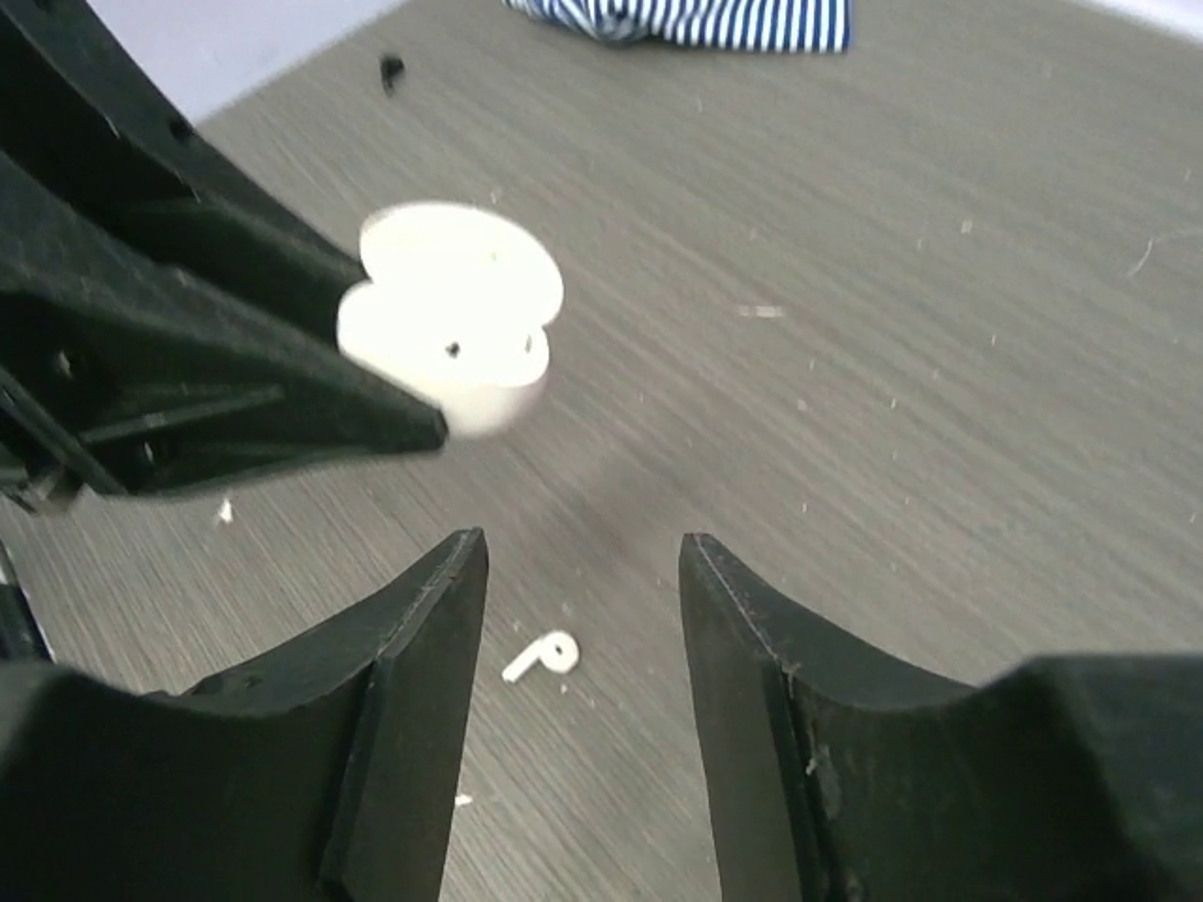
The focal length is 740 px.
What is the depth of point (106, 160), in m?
0.160
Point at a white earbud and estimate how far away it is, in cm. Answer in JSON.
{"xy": [448, 318], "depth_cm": 16.7}
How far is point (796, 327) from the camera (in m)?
0.378
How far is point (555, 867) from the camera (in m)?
0.271
